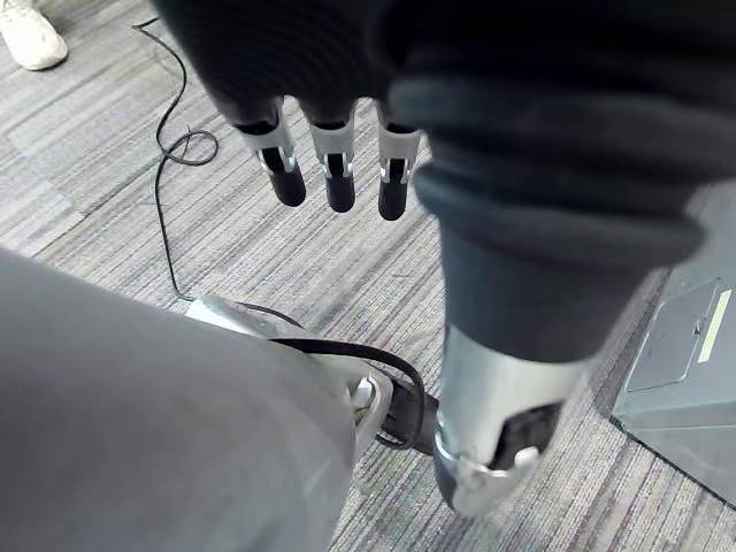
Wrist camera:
The camera sees pixel (64, 313) at a depth of 0.08 m.
Comparing pixel (718, 369) and pixel (173, 536), the smaller distance from the camera belongs to pixel (173, 536).
In the real scene, pixel (173, 536) and pixel (718, 369) are separated by 0.40 m, point to point.
